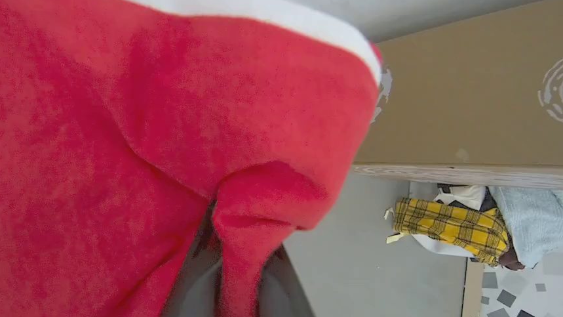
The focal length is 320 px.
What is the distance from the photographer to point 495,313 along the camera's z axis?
1718mm

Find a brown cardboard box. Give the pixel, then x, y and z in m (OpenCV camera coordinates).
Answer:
[508,75], at (0.321, -0.116, 0.513)

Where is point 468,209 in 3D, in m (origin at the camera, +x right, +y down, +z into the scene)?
(0.563, 0.156, 1.042)

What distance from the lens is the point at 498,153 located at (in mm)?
499

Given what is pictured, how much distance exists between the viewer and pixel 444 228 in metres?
1.06

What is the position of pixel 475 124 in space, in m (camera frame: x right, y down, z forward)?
(0.287, -0.049, 0.526)

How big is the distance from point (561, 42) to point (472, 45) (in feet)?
0.36

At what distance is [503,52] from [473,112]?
0.09 m

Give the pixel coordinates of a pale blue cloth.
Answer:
(534, 220)

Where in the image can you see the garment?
(16, 160)

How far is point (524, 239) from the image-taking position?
1021 millimetres

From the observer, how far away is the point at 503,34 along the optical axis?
0.53 meters

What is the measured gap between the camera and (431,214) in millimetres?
1097

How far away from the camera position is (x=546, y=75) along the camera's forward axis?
482 mm

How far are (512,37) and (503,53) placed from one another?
23 millimetres

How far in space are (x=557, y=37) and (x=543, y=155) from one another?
0.16 metres

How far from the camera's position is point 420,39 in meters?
0.61

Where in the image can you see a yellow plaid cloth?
(448,227)
